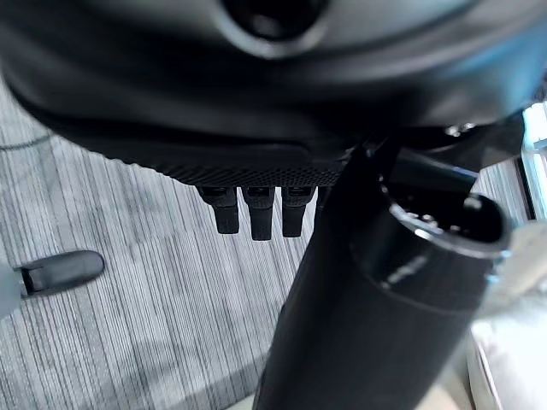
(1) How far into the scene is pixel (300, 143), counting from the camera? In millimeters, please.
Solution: 60 millimetres
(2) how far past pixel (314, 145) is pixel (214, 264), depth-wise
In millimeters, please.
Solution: 584 millimetres
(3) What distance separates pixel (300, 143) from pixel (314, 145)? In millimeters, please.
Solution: 4 millimetres
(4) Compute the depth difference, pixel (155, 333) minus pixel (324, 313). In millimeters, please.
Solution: 508 millimetres
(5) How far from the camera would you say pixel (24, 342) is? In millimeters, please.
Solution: 480 millimetres
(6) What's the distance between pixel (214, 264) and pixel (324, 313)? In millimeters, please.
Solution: 619 millimetres
